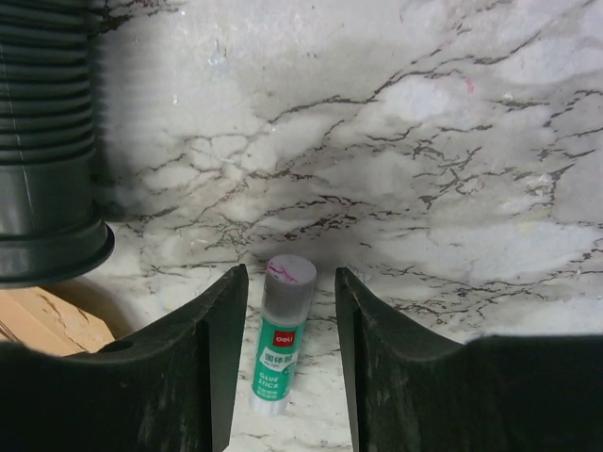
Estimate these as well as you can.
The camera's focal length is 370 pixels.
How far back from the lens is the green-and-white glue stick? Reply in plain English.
Around 14 centimetres.
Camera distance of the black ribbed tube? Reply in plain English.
Roughly 12 centimetres.
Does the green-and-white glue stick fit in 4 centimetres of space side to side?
Yep.
